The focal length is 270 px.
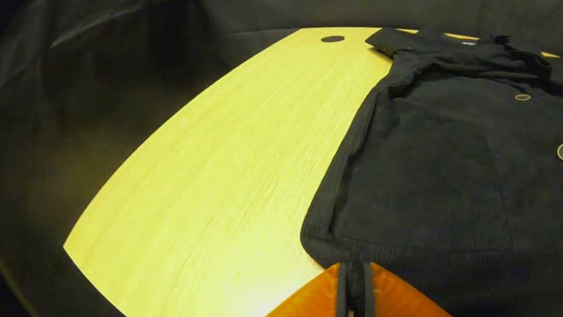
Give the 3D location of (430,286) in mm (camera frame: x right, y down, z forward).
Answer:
(74, 81, 106)

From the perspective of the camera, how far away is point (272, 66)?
1.346 feet

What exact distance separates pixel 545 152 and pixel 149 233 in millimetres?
360

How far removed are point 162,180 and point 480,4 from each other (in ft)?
2.54

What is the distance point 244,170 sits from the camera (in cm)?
22.5

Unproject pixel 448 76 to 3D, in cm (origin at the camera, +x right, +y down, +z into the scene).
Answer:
(20.2, -12.1, 25.8)

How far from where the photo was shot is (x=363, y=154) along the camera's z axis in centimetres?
19.7

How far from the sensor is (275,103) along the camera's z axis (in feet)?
1.00

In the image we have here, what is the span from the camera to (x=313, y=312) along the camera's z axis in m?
0.09

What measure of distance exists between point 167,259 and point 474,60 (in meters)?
0.41

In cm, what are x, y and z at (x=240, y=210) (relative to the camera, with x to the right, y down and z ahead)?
(-3.3, 4.4, 19.2)

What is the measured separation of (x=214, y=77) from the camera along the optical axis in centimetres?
87.9

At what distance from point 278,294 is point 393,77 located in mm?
273

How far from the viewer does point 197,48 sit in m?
0.79

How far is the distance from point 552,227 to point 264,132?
270mm

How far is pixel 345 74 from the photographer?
1.090ft

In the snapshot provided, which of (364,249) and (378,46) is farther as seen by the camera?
(378,46)

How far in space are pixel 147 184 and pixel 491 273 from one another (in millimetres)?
301

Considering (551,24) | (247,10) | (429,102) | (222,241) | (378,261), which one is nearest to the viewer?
(378,261)

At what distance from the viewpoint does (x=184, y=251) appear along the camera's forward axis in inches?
6.87

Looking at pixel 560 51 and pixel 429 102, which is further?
pixel 560 51

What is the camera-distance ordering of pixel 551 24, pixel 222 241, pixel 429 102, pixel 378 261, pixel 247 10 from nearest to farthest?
1. pixel 378 261
2. pixel 222 241
3. pixel 429 102
4. pixel 551 24
5. pixel 247 10
